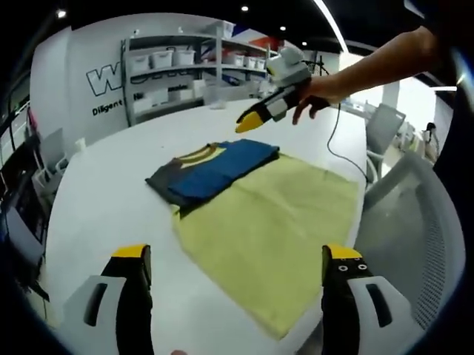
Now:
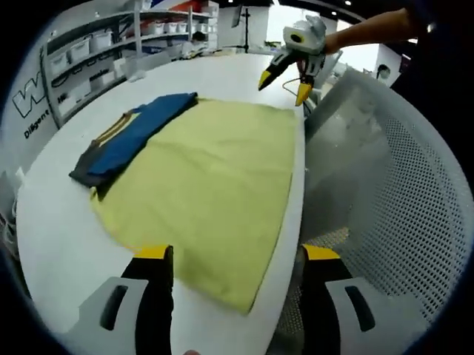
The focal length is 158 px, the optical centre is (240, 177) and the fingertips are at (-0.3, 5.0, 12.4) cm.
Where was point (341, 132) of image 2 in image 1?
[391, 211]
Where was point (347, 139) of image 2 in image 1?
[393, 220]
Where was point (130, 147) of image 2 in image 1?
[217, 182]
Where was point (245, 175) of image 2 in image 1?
[309, 237]
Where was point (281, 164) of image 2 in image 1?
[339, 233]
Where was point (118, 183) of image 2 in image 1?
[201, 210]
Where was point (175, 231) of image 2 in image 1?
[247, 266]
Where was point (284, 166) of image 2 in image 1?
[340, 235]
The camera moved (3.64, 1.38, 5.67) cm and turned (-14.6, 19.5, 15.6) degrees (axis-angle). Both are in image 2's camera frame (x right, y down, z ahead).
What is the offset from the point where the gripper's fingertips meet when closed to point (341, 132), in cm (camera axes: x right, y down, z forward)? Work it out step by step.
In image 1: (391, 211)
Lens distortion: too large to triangulate
Depth: about 21.3 cm
Right of the camera: about 16.7 cm
Down from the camera: about -7.3 cm
Offset = (right, down, depth) - fingertips = (16.7, -7.3, 21.3) - (-0.3, 5.0, 12.4) = (17.0, -12.3, 8.9) cm
Between the fingers? no
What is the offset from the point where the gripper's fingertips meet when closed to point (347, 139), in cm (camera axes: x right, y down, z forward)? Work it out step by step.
In image 1: (393, 220)
Lens distortion: too large to triangulate
Depth: about 19.4 cm
Right of the camera: about 16.3 cm
Down from the camera: about -5.7 cm
Offset = (right, down, depth) - fingertips = (16.3, -5.7, 19.4) - (-0.3, 5.0, 12.4) = (16.6, -10.7, 7.0) cm
Between the fingers? no
